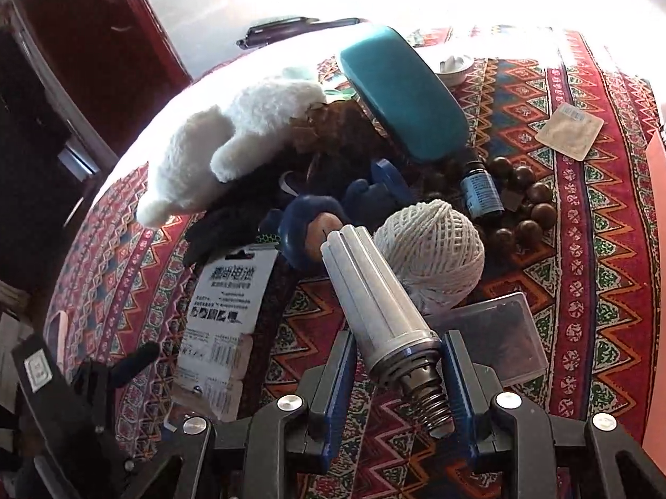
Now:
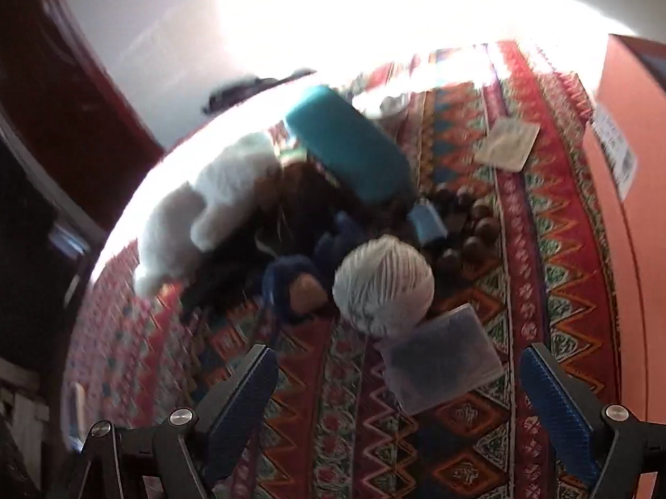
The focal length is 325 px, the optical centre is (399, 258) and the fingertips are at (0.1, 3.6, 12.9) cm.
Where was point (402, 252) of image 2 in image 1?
[455, 221]
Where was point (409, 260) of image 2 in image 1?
[463, 231]
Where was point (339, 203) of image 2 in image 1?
[383, 154]
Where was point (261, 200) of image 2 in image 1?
[296, 136]
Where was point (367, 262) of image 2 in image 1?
[415, 226]
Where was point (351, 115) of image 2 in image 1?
[413, 62]
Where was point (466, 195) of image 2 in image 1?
[527, 173]
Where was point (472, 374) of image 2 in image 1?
[511, 370]
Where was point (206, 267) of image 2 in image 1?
[221, 203]
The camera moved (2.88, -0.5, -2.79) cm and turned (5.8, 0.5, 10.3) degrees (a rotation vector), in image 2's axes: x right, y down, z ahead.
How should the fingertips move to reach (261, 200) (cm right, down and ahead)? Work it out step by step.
Match in image 1: (296, 136)
Lens distortion: too large to triangulate
Depth ≈ 26.5 cm
Right of the camera ≈ -12.2 cm
Down from the camera ≈ -5.1 cm
Offset = (right, down, depth) - fingertips = (-12.2, -5.1, 26.5) - (0.1, 3.6, 12.9) = (-12.3, -8.7, 13.6) cm
If I closed now, would that point be between the fingertips? no
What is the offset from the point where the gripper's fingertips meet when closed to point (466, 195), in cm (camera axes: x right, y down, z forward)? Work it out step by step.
Match in image 1: (527, 173)
Lens distortion: too large to triangulate
Depth ≈ 27.3 cm
Right of the camera ≈ 5.8 cm
Down from the camera ≈ -5.5 cm
Offset = (right, down, depth) - fingertips = (5.8, -5.5, 27.3) - (0.1, 3.6, 12.9) = (5.7, -9.1, 14.4) cm
If I closed now, would that point be between the fingertips? no
